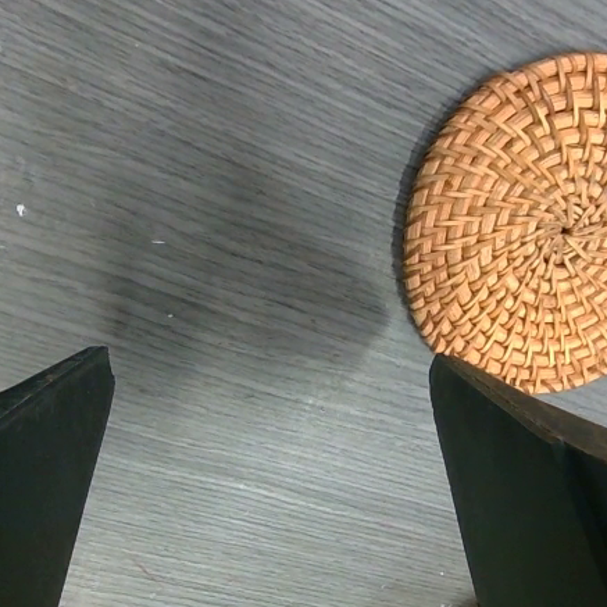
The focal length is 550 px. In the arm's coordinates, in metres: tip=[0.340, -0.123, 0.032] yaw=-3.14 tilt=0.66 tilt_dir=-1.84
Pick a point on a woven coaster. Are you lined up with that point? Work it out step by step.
Woven coaster: at (563, 207)
Going straight down, the gripper lands at: (259, 341)
Error right in the picture: about 0.091 m
Error up in the picture: about 0.041 m
Picture right, in the arm's axes = (cos(yaw), sin(yaw)) = (cos(-3.14), sin(-3.14)) = (-1.000, -0.002)
Picture up, in the arm's axes = (-sin(yaw), cos(yaw)) = (0.002, -1.000)
Move = error right * picture right + error up * picture up = 0.091 * (-1.000, -0.002) + 0.041 * (0.002, -1.000) = (-0.091, -0.041) m
Target = tip + move = (0.340, -0.123) + (-0.091, -0.041) = (0.249, -0.164) m
Distance to move = sqrt((-0.091)^2 + (-0.041)^2) = 0.100 m
Lined up (within 0.02 m)? 0.100 >= 0.02, so no
